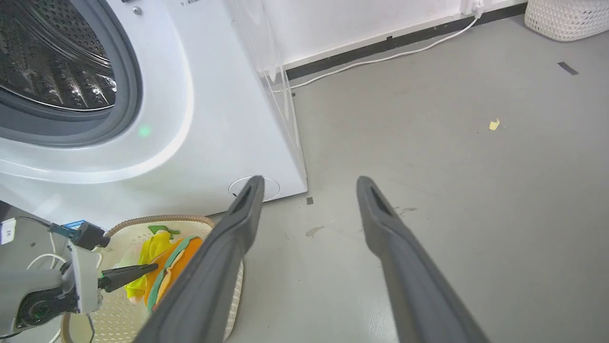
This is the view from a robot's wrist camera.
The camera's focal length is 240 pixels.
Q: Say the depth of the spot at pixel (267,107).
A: Roughly 35.7 cm.
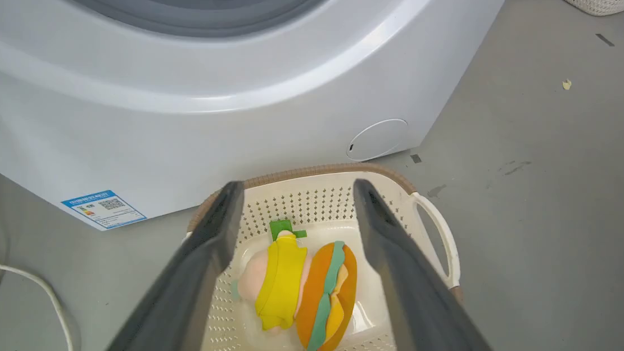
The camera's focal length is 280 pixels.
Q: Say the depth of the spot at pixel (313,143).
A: Roughly 42.8 cm.
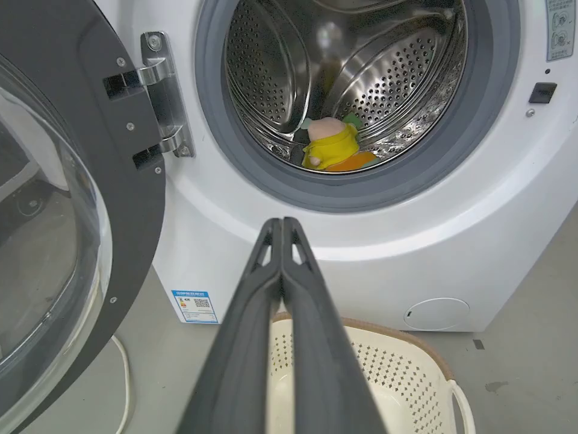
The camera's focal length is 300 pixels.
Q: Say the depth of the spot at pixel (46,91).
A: Roughly 21.4 cm.
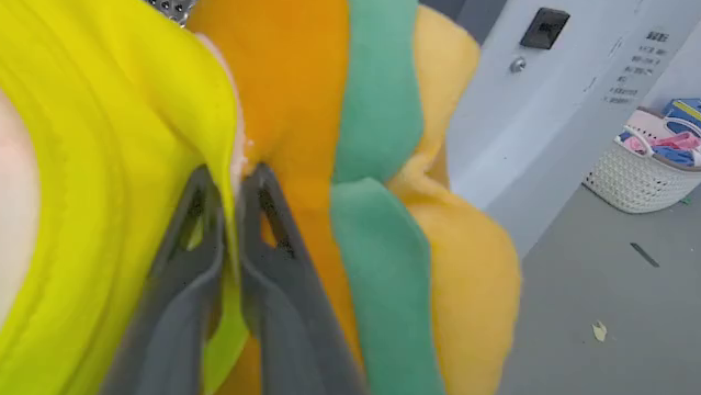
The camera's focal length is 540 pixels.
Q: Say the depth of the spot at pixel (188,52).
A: Roughly 9.6 cm.
